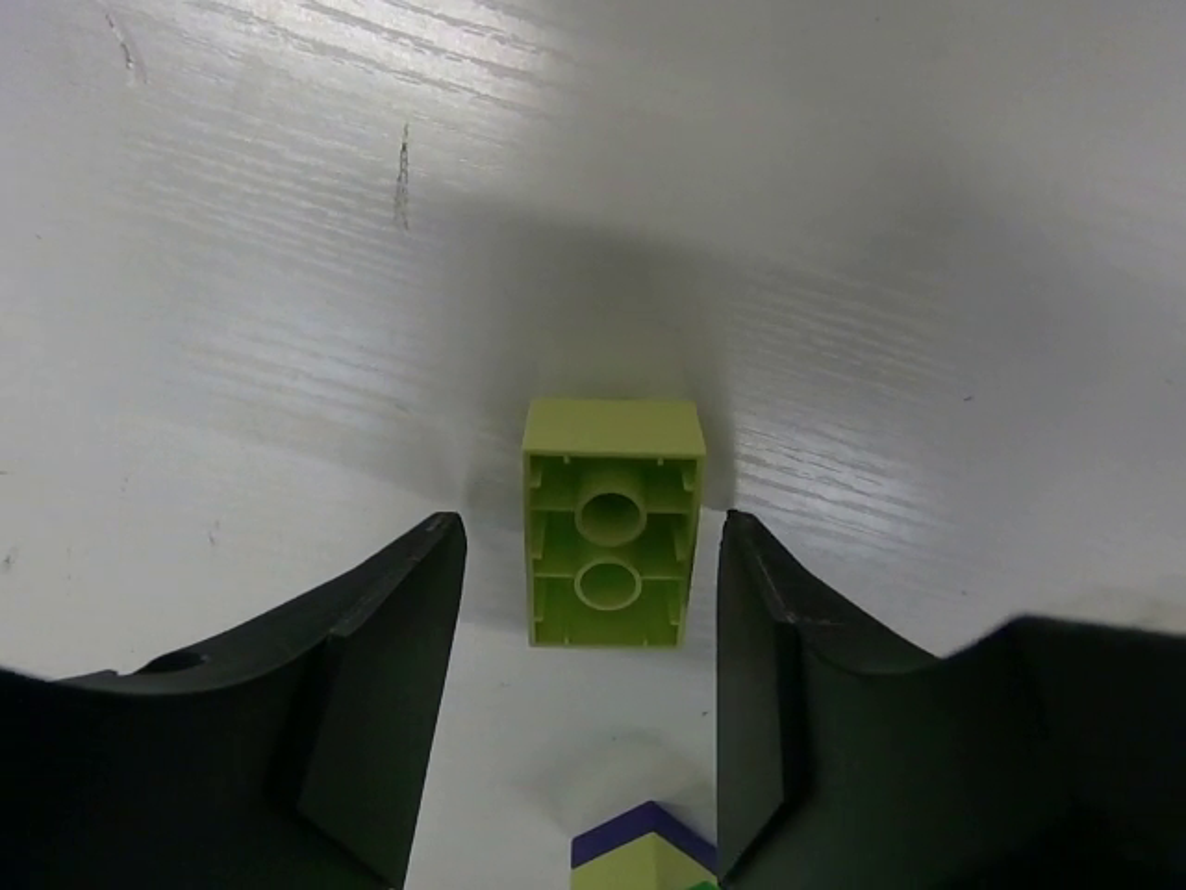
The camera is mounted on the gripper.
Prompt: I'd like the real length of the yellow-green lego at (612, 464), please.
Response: about 5.0 cm

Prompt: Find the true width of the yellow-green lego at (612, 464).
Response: about 3.1 cm

